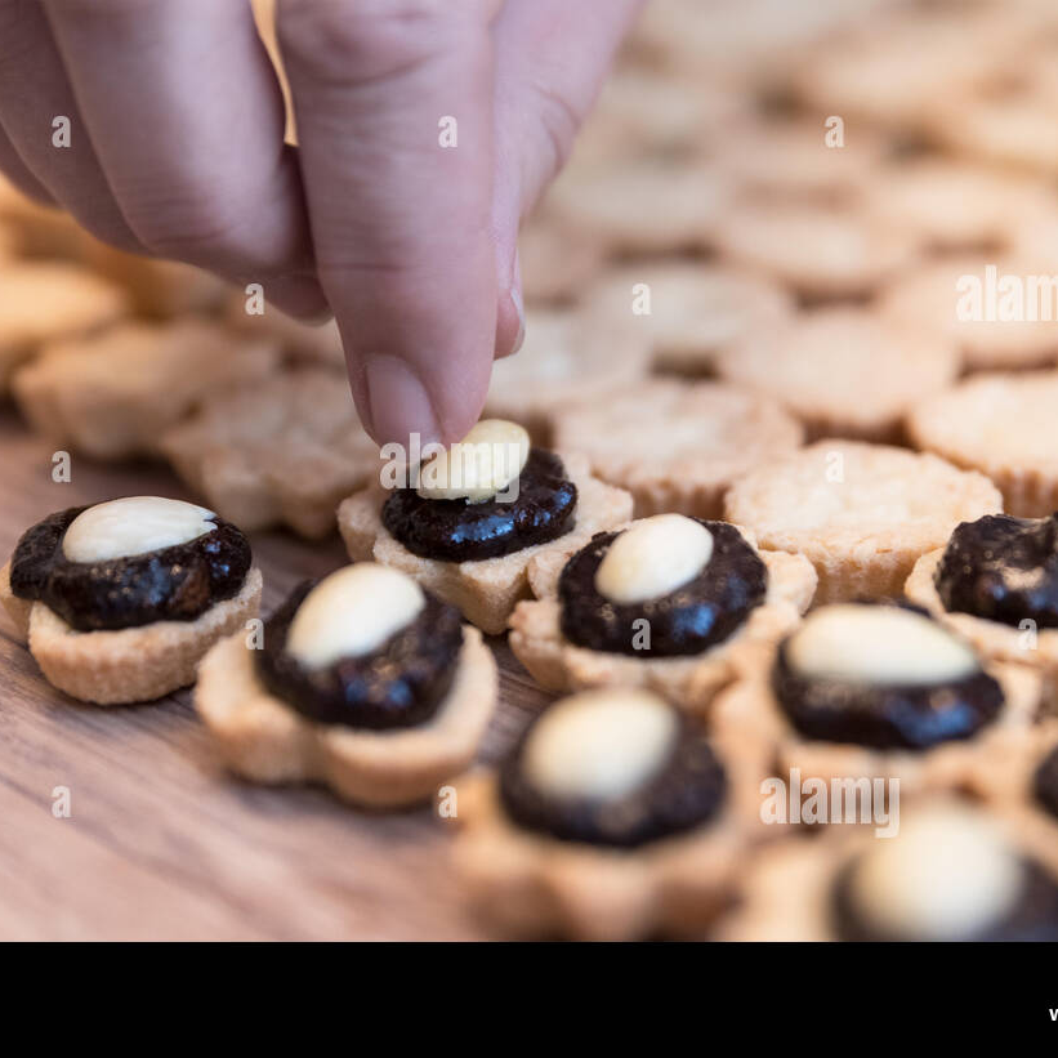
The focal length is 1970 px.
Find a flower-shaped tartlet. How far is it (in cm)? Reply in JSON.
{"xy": [918, 885], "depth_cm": 17.2}
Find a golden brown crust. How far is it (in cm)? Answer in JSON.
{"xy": [344, 748], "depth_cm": 20.2}
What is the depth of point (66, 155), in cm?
21.5
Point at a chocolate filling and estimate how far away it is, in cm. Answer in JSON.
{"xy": [1014, 924], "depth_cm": 17.3}
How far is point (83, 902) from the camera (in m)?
0.20
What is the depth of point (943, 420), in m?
0.27
